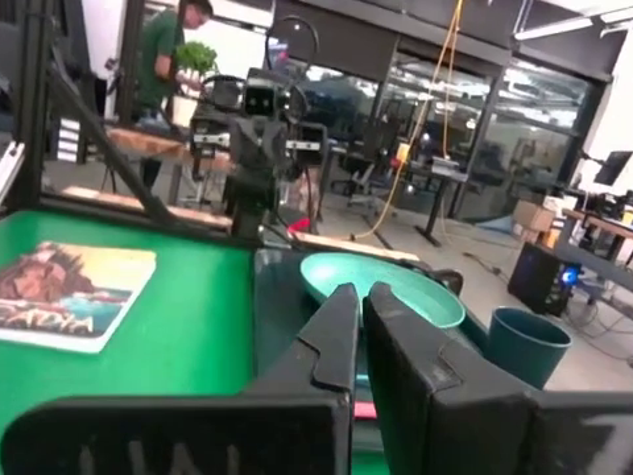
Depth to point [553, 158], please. 5.17 m
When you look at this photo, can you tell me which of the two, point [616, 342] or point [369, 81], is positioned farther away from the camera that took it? point [369, 81]
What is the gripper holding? Nothing that can be seen
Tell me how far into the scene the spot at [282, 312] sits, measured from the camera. 0.56 m
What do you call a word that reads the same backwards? A palindrome
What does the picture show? A black gripper points over a green work surface with a picture-covered book or sheet, a dish rack area with a teal plate and a dark cup, and a workshop-like room behind.
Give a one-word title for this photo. Workshop
